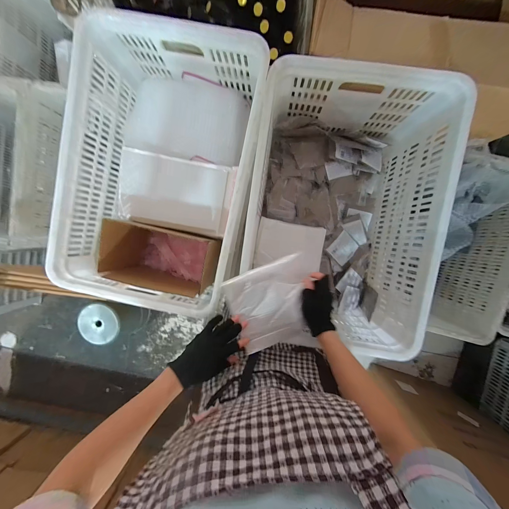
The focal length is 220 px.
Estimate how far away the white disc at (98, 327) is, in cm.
111.1
